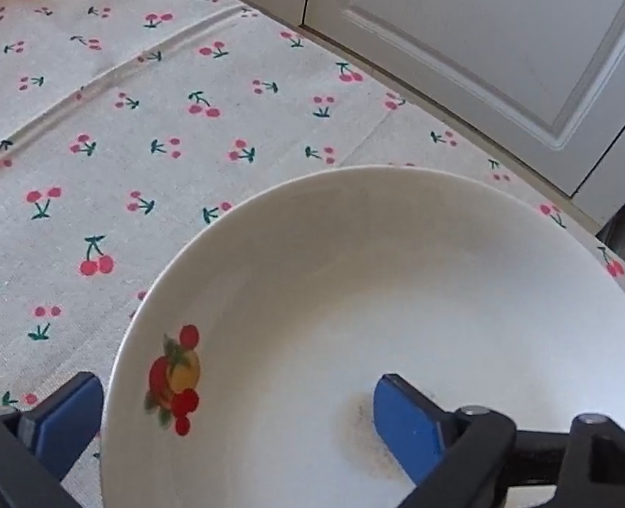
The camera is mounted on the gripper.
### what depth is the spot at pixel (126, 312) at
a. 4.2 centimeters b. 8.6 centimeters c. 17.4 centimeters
c

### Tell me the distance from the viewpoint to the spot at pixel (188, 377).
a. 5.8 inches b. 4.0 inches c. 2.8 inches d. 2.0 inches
a

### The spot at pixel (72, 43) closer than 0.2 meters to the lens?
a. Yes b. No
b

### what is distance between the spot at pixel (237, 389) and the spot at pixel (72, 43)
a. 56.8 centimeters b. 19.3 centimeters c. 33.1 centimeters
b

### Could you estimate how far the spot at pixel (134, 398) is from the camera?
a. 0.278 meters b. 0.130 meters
b

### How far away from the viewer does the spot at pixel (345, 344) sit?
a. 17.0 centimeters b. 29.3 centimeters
a

